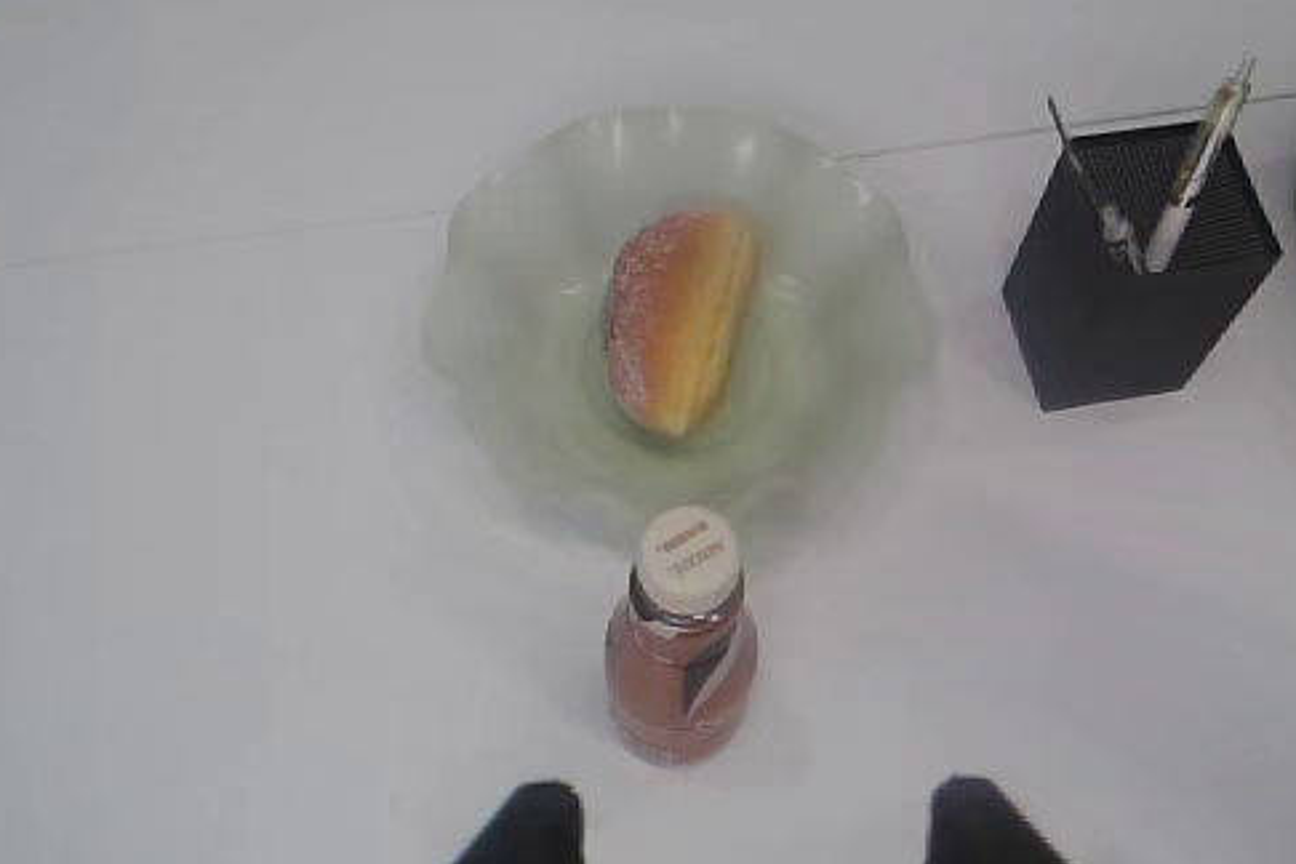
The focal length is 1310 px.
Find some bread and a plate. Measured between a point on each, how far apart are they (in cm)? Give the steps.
Bread: at (681, 286), depth ~ 56.2 cm
Plate: at (833, 345), depth ~ 60.9 cm
Difference in the image plane ~ 7.1 cm
Depth difference = 60.9 - 56.2 = 4.7 cm
Distance = sqrt(difference in the image plane**2 + depth difference**2) = sqrt(7.1**2 + 4.7**2) = 8.5 cm
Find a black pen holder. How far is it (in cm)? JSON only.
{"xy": [1108, 332], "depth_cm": 55.5}
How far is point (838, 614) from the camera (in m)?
0.570
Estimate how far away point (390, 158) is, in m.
0.657
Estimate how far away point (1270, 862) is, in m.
0.535
